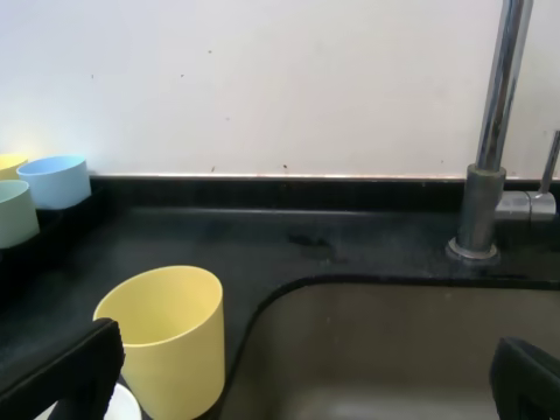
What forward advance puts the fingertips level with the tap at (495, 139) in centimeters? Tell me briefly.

Around 31.4 cm to go.

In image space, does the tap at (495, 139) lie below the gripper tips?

No.

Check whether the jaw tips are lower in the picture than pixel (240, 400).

No.

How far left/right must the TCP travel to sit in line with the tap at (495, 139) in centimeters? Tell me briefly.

That's 17.3 cm right.

